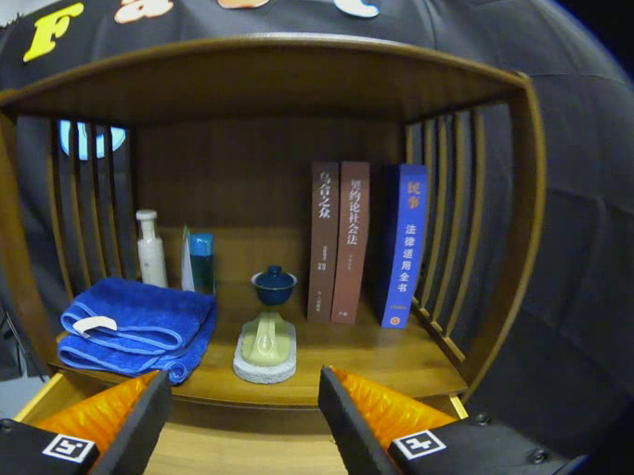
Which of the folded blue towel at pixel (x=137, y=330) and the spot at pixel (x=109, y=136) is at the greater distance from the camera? spot at pixel (x=109, y=136)
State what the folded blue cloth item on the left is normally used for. drying or wiping things
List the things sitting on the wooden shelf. blue towel, white bottle, teal container, lidded blue bowl, brush with green handle, books
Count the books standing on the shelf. three
